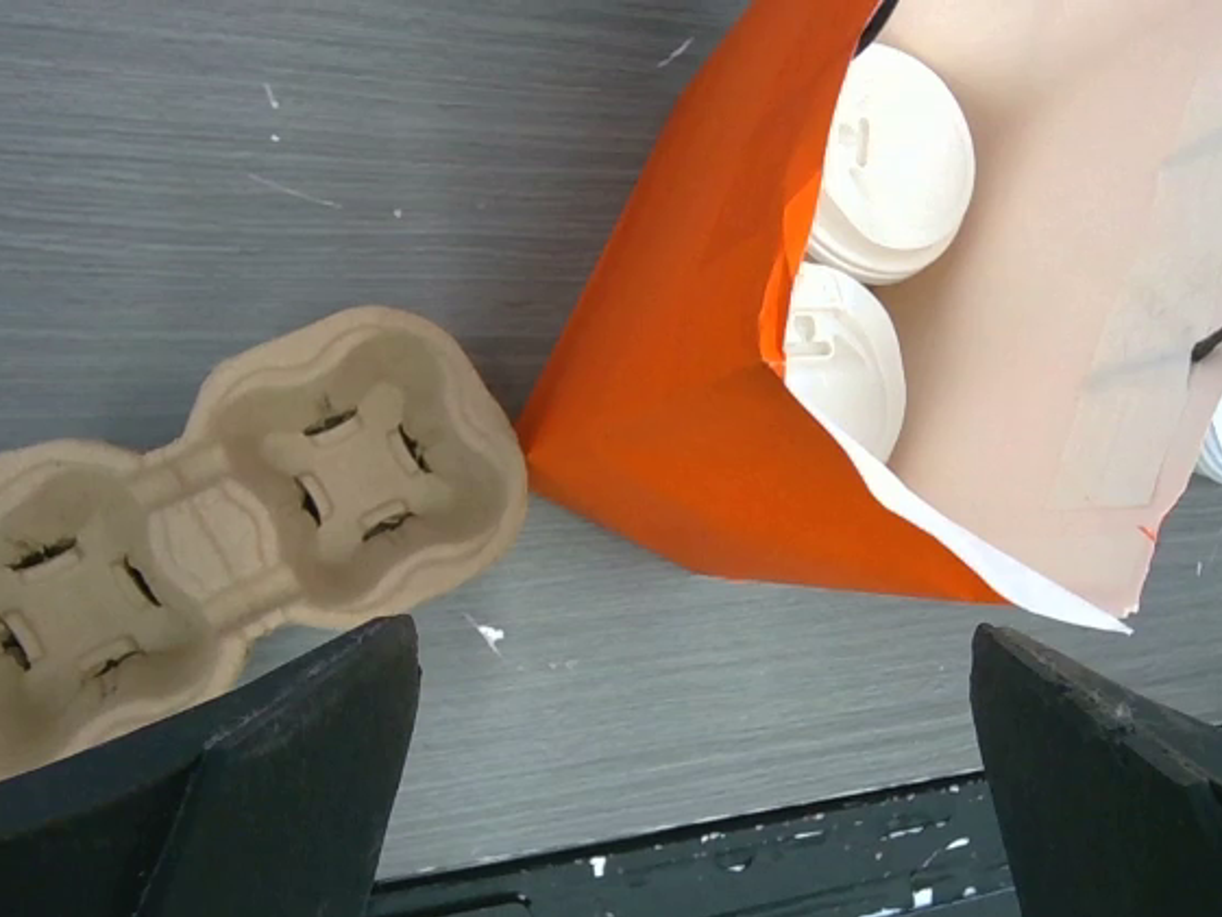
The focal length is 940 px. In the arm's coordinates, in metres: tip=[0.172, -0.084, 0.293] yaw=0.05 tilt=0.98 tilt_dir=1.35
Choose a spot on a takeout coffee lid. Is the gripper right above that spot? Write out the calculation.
Takeout coffee lid: pixel (896, 153)
Spot straight below the gripper: (465, 605)
Offset right in the picture ≈ 0.138 m
Offset up in the picture ≈ 0.168 m
Picture right, in the arm's axes = (cos(yaw), sin(yaw)) = (cos(0.05), sin(0.05)) = (0.999, 0.050)
Picture up, in the arm's axes = (-sin(yaw), cos(yaw)) = (-0.050, 0.999)
Move = offset right × picture right + offset up × picture up = 0.138 × (0.999, 0.050) + 0.168 × (-0.050, 0.999) = (0.129, 0.175) m
Target = tip + move = (0.172, -0.084) + (0.129, 0.175) = (0.301, 0.091) m
Distance to move = √(0.129² + 0.175²) = 0.217 m
Lined up (within 0.02 m)? 0.217 ≥ 0.02, so no
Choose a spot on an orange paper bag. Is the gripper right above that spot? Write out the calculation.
Orange paper bag: pixel (1120, 92)
Spot straight below the gripper: (465, 605)
Offset right in the picture ≈ 0.180 m
Offset up in the picture ≈ 0.168 m
Picture right, in the arm's axes = (cos(yaw), sin(yaw)) = (cos(0.05), sin(0.05)) = (0.999, 0.050)
Picture up, in the arm's axes = (-sin(yaw), cos(yaw)) = (-0.050, 0.999)
Move = offset right × picture right + offset up × picture up = 0.180 × (0.999, 0.050) + 0.168 × (-0.050, 0.999) = (0.171, 0.177) m
Target = tip + move = (0.172, -0.084) + (0.171, 0.177) = (0.343, 0.093) m
Distance to move = √(0.171² + 0.177²) = 0.246 m
Lined up (within 0.02 m)? 0.246 ≥ 0.02, so no
